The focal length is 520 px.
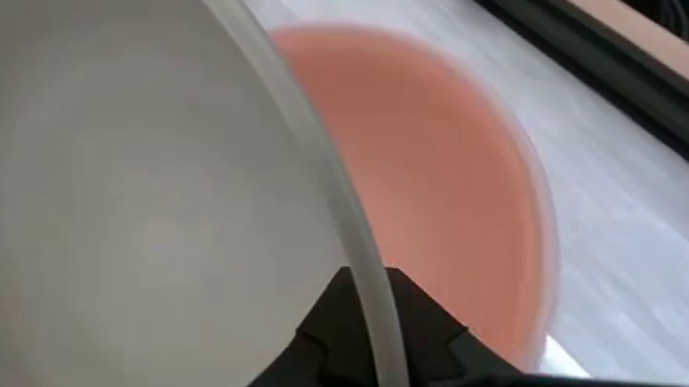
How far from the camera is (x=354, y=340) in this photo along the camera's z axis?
7.1 cm

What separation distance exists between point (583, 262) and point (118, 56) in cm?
24.8

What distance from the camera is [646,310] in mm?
260

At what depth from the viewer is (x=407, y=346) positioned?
70 mm

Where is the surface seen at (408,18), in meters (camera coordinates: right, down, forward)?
(0.044, -0.123, 0.368)

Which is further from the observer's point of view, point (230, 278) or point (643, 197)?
point (643, 197)

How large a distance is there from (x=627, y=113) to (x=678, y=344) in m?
0.125

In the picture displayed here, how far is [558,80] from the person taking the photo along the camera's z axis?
32.0 cm

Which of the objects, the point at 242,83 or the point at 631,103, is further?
the point at 631,103

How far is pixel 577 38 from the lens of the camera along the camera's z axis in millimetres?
312

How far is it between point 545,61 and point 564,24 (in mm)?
23

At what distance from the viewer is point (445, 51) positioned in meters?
0.350

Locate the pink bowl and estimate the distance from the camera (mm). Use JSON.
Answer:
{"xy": [469, 187], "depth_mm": 228}

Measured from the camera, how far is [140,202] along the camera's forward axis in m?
0.135

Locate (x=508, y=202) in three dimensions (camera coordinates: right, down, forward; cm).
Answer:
(6.4, 0.4, 20.8)

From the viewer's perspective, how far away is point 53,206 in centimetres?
14.3

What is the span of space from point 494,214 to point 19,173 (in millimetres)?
172

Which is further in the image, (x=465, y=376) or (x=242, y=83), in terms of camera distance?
(x=242, y=83)
